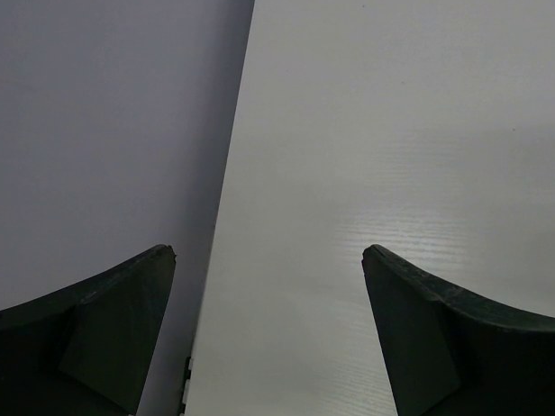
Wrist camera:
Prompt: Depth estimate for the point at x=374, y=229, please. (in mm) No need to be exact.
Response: 272 mm.

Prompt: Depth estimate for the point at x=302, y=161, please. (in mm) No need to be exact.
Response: 310 mm.

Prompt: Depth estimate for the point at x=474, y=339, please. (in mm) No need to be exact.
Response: 67 mm.

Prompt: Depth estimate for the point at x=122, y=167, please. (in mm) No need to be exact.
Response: 277 mm.

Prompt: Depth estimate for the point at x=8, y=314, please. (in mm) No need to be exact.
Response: 75 mm.

